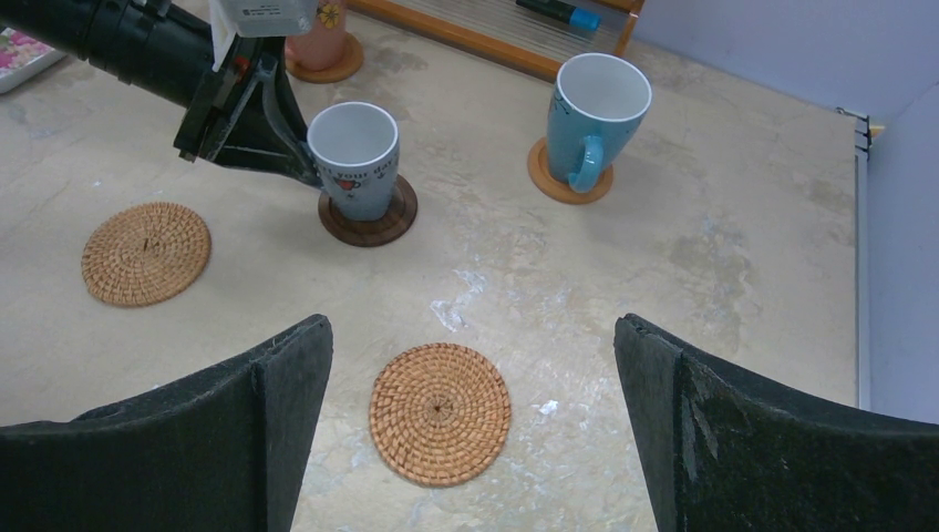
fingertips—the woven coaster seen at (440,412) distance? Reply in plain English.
Distance from the fingertips to the woven coaster seen at (440,412): 23.2 centimeters.

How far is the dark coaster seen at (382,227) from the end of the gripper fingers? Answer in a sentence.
Measured at the fingertips, my distance to the dark coaster seen at (382,227) is 30.0 centimeters.

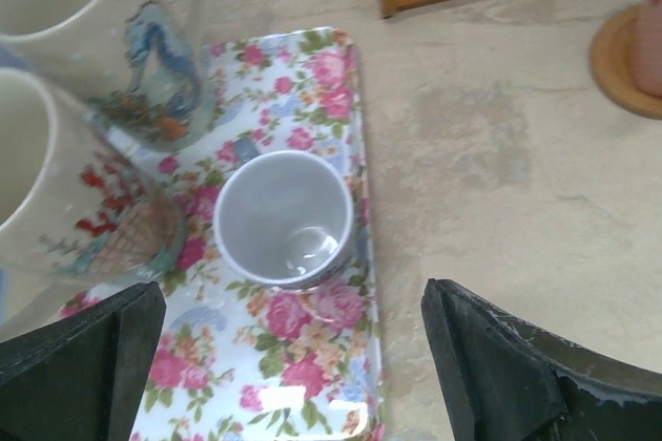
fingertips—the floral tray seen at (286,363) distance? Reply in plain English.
Distance from the fingertips to the floral tray seen at (286,363): 15.0 centimeters.

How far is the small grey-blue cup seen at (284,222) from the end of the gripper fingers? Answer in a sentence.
Measured at the fingertips, my distance to the small grey-blue cup seen at (284,222) is 14.0 centimeters.

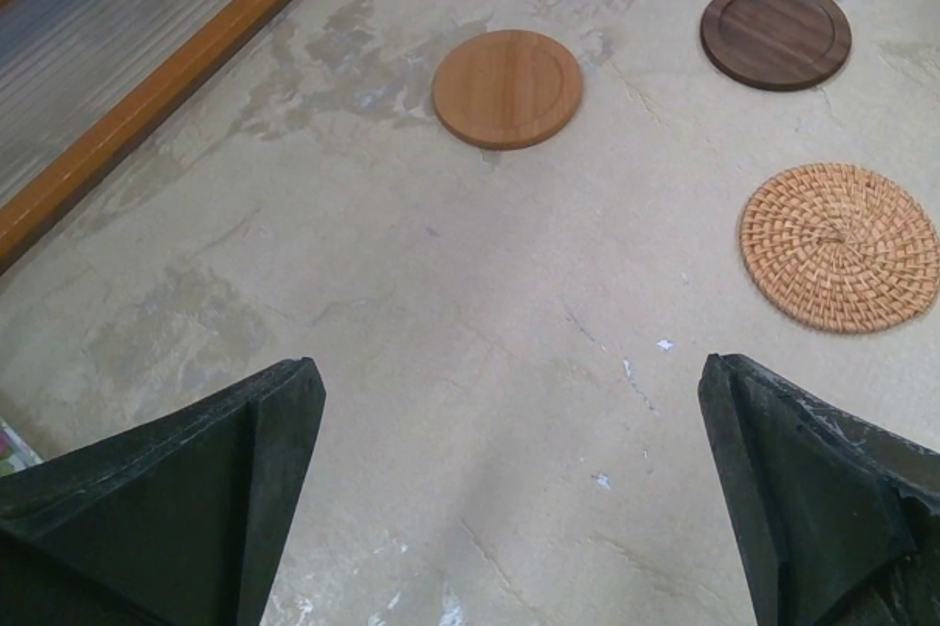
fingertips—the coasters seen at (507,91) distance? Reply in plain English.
Distance from the fingertips to the coasters seen at (507,91): 27.8 centimeters.

